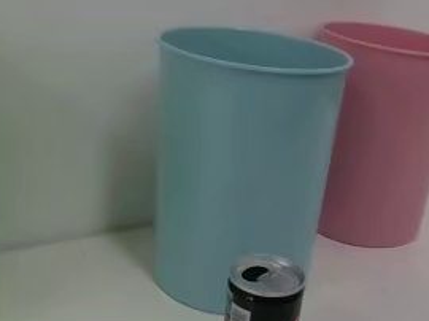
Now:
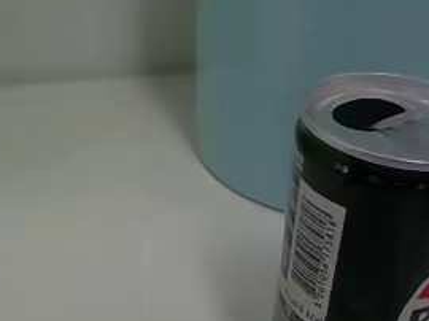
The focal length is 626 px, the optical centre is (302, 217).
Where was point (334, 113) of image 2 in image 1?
[242, 274]
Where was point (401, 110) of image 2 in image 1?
[267, 270]
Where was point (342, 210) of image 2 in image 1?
[249, 312]
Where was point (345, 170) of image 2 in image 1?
[249, 298]
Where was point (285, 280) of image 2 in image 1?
out of view
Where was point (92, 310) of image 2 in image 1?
out of view
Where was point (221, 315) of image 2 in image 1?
out of view
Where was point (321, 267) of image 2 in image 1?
out of view
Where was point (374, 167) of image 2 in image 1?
[259, 296]
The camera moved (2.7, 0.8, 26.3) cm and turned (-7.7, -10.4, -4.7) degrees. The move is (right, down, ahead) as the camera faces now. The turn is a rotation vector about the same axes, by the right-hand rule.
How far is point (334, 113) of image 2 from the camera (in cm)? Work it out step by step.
In image 1: (242, 274)
Lens distortion: small
Corrected for the turn = (242, 274) rotated by (7.7, 10.4, 4.7) degrees = (355, 189)
Disparity in y = 189 - 113 = 76 px
Pixels from centre = 189 - 217 = -28 px
Depth = (focal length * move down - pixels from centre * move ahead) / disparity = (626 * 0.8 - (-28) * 26.3) / 76 = (500.8 - (-736.4)) / 76 = 1237.2 / 76 = 16.3 cm
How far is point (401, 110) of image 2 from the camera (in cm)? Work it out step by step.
In image 1: (267, 270)
Lens distortion: small
Corrected for the turn = (267, 270) rotated by (7.7, 10.4, 4.7) degrees = (380, 187)
Disparity in y = 187 - 110 = 77 px
Pixels from centre = 187 - 217 = -30 px
Depth = (focal length * move down - pixels from centre * move ahead) / disparity = (626 * 0.8 - (-30) * 26.3) / 77 = (500.8 - (-789)) / 77 = 1289.8 / 77 = 16.8 cm
